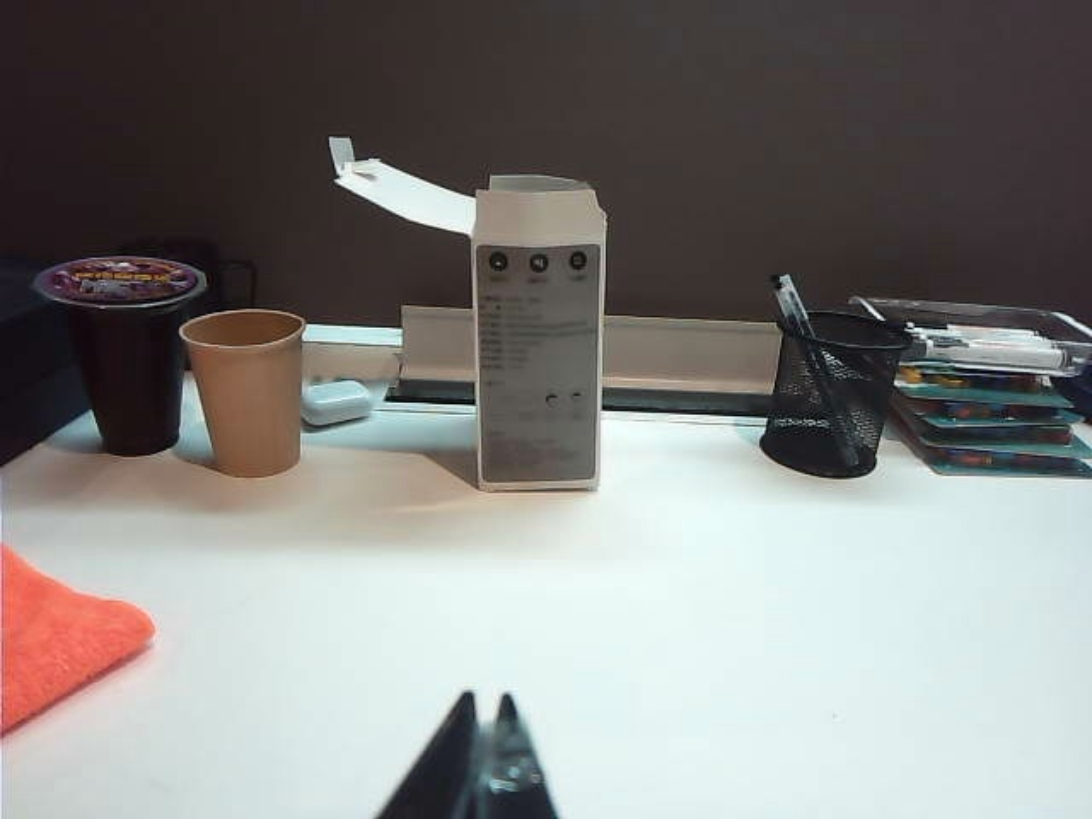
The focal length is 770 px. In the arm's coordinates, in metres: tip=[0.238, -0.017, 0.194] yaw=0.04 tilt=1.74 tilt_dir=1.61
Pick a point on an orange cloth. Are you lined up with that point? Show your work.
Orange cloth: at (60, 633)
Spot straight below the gripper: below the picture
Offset right in the picture ≈ -0.207 m
Offset up in the picture ≈ 0.209 m
Picture right, in the arm's axes = (cos(yaw), sin(yaw)) = (cos(0.04), sin(0.04)) = (0.999, 0.040)
Picture up, in the arm's axes = (-sin(yaw), cos(yaw)) = (-0.040, 0.999)
Move = offset right × picture right + offset up × picture up = -0.207 × (0.999, 0.040) + 0.209 × (-0.040, 0.999) = (-0.215, 0.201) m
Goal = tip + move = (0.238, -0.017) + (-0.215, 0.201) = (0.023, 0.184) m
Length of the move = √((-0.215)² + 0.201²) = 0.294 m
Lined up (within 0.02 m)? 0.294 ≥ 0.02, so no
